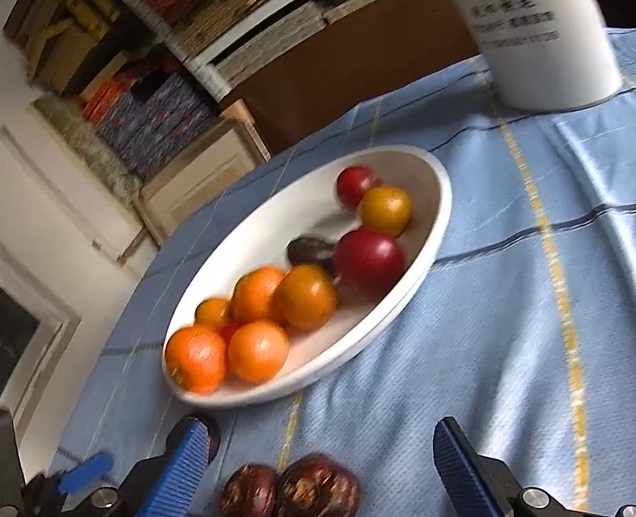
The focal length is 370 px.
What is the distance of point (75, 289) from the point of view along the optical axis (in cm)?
121.6

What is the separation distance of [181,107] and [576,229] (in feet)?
4.706

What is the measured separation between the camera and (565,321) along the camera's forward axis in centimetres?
14.6

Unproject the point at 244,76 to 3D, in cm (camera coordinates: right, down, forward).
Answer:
(-24.9, -63.6, 116.7)

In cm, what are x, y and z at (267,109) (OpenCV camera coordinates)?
(-16.6, -50.3, 117.6)

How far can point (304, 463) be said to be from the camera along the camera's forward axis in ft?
0.505

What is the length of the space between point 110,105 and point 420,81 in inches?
54.34

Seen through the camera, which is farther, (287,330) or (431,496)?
(287,330)

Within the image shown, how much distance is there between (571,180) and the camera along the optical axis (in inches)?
8.11

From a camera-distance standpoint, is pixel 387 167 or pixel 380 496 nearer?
pixel 380 496

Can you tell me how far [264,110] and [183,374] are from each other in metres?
1.129

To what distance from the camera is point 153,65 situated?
4.610 ft

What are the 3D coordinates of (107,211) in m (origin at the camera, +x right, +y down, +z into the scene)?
(-0.886, -0.234, 1.409)

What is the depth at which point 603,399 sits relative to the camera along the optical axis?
11.0 centimetres

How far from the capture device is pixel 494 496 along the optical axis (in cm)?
6.5

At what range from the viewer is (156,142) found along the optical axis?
1.425m

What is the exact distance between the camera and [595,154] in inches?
8.22

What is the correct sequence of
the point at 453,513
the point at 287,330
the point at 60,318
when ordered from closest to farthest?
the point at 453,513 < the point at 287,330 < the point at 60,318

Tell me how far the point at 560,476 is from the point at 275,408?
0.168m

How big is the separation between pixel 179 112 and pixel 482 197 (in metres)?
1.366

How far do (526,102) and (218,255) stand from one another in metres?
0.343

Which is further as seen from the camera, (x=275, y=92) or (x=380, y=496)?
(x=275, y=92)

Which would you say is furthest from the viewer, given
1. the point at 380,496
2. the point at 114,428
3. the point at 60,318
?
the point at 60,318
